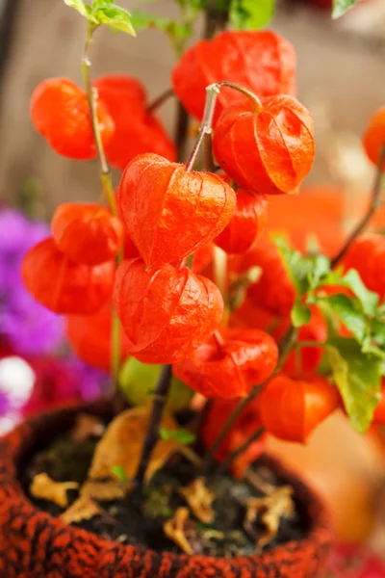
Prompt: What's the camera depth reading for the green leaf at [355, 380]? Answer in cm. Roughly is fine.
Response: around 44 centimetres

Prompt: Tell me how far it is between the green leaf at [355, 380] and the orange physalis pod at [171, 208]. Answer in cm. Roughly is fine.
Response: around 14 centimetres

Prompt: How far from the camera would you say the orange physalis pod at [171, 208] is? Answer in cm. Roughly is fine.
Response: around 36 centimetres

Prompt: Tell me how far into the scene the point at [140, 331] sits, measured from the camera. Answer in cm. Roughly is fine.
Response: around 39 centimetres

Prompt: Checking: how far is the point at [23, 437] from my camera right now? Answer in cm. Roughly is fine.
Response: around 54 centimetres

Prompt: Range to the point at [28, 449]? Answer in cm. Roughly is fine.
Response: around 54 centimetres

Prompt: Work out how far the point at [72, 130] is from the camera's viewpoint. Answer in cm. Roughly is fine.
Response: around 43 centimetres

Prompt: How far do you reckon the point at [72, 130] is from the point at [23, 437]? Answer in cm. Roughly is fine.
Response: around 19 centimetres

